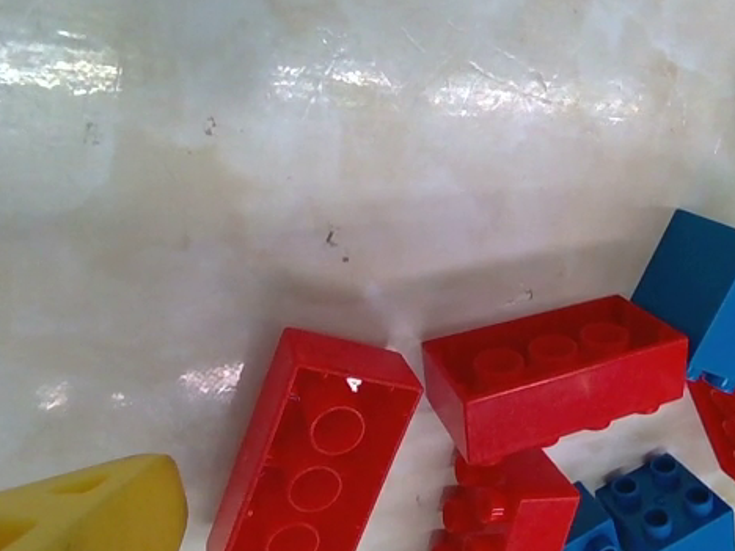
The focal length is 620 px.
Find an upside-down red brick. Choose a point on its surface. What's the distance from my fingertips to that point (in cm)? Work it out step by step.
Where the fingertips would meet: at (464, 491), depth ≈ 9.4 cm
Upside-down red brick: at (314, 467), depth ≈ 14.2 cm
Ahead = object depth - fingertip depth = 14.2 - 9.4 = 4.8 cm
Right of the fingertips ≈ -3.4 cm
Down from the fingertips ≈ 1.2 cm
Distance = √(ahead² + right² + down²) = √(4.8² + (-3.4)² + 1.2²) = 6.0 cm
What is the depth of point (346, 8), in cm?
13.5
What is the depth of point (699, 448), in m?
0.225
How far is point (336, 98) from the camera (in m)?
0.140
